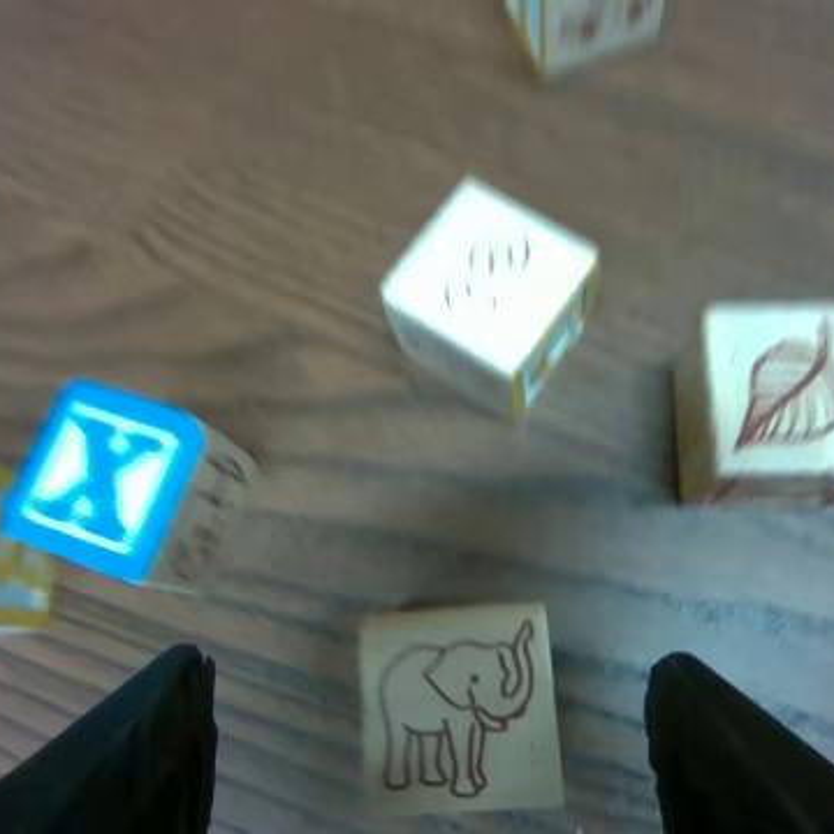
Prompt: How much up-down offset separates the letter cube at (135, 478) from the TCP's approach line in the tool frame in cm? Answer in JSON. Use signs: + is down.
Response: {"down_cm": -0.6}

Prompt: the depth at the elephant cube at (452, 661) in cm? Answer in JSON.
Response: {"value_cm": 11.8}

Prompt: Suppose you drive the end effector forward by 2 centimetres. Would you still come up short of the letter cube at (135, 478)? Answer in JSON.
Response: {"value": true}

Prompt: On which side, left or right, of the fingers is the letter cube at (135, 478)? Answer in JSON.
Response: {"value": "left"}

